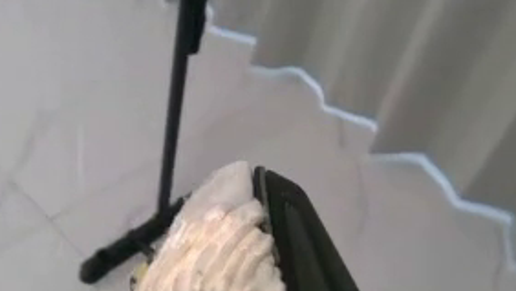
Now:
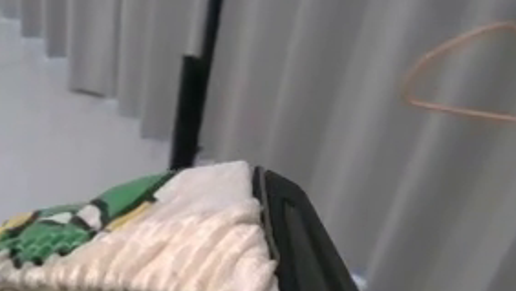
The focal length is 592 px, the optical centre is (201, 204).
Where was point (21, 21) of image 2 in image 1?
out of view
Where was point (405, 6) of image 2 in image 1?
out of view
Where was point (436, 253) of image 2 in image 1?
[455, 91]
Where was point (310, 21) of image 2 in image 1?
out of view
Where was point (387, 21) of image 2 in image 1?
out of view
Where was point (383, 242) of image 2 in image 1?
[398, 82]
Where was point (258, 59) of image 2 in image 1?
out of view
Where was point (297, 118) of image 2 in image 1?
out of view
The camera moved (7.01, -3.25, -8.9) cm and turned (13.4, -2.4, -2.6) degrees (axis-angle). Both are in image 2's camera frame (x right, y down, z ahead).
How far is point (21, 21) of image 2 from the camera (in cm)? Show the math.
Same point in image 1: out of view, so can't triangulate
Depth ~ 250.0 cm
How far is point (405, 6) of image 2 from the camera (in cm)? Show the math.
Same point in image 1: out of view, so can't triangulate
Depth ~ 124.0 cm
